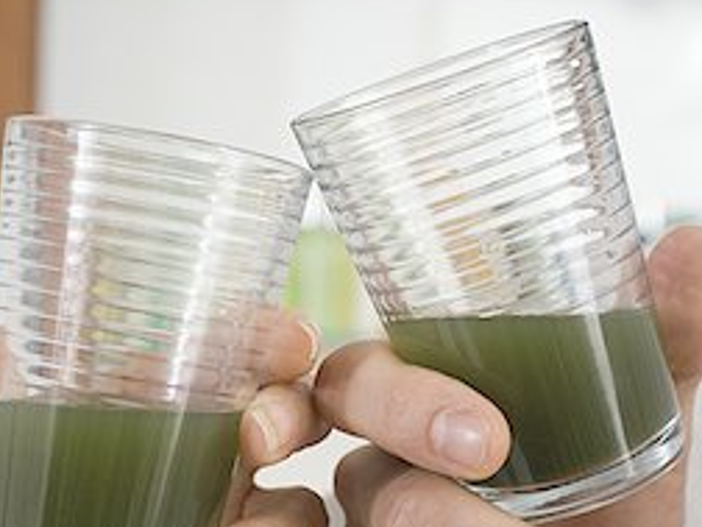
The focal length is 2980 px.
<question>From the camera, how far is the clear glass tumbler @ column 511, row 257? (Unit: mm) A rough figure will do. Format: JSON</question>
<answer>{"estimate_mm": 672}</answer>
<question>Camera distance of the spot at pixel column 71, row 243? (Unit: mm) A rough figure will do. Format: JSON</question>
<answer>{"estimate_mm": 667}</answer>
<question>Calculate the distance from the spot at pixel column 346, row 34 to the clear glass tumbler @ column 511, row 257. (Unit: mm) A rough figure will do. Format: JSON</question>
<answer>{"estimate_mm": 1915}</answer>
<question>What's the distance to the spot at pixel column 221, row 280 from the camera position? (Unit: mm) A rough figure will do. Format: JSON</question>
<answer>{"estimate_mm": 668}</answer>
